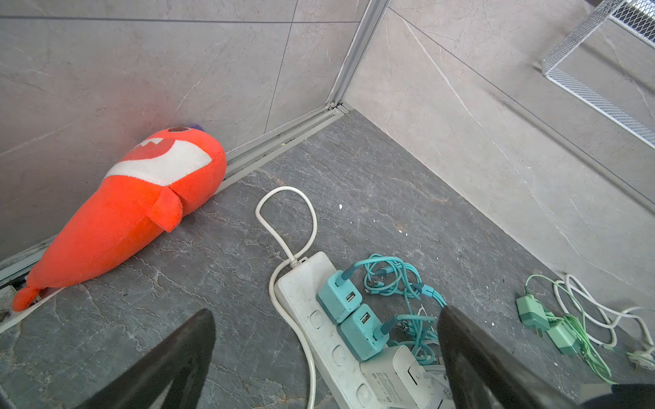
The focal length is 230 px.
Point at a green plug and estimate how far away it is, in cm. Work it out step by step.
Position in the image: (530, 308)
Edges: (520, 319), (543, 309)
Size in the image = sqrt((543 - 520)^2 + (319 - 309)^2) = 25 px
True size ≈ 5.0 cm
Distance from the camera = focal length * true size / size in the image = 230 * 5.0 / 25 = 46.0 cm
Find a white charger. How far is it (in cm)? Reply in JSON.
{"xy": [401, 385], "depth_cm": 20.8}
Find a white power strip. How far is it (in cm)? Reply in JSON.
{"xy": [299, 286], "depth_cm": 27.7}
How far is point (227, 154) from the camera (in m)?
0.447
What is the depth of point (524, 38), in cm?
45.4
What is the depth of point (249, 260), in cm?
30.2
